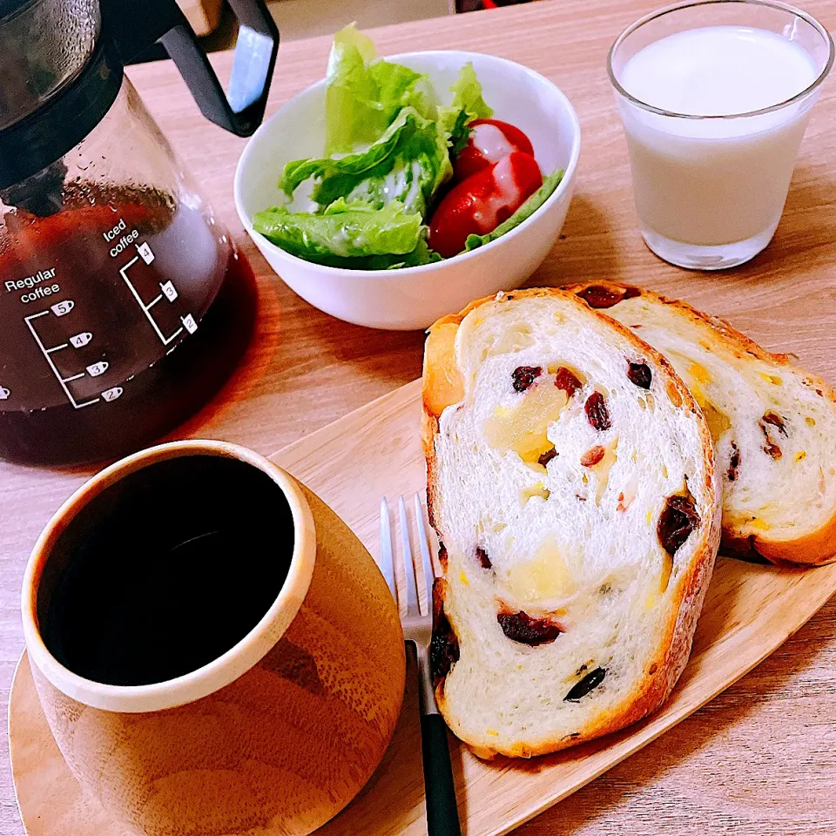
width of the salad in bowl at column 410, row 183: 0.119 m.
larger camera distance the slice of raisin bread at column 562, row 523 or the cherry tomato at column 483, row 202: The cherry tomato.
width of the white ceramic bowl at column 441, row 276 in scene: 0.112 m.
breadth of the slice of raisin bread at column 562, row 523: 0.080 m.
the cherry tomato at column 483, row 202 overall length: 0.046 m.
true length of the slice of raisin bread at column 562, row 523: 0.128 m.
